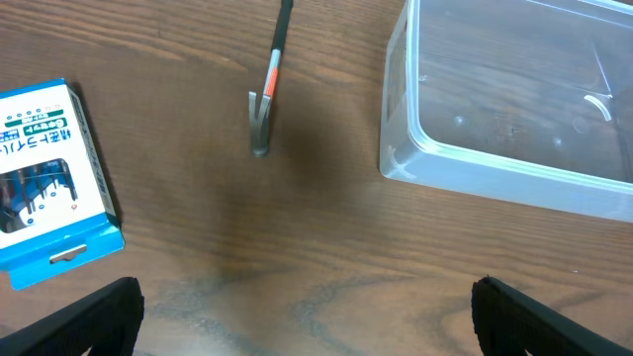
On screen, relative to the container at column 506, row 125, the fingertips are lower.
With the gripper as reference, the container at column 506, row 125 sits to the right.
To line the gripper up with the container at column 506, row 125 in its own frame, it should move 8 inches to the right and 1 inch down.
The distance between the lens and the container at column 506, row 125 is 14 inches.
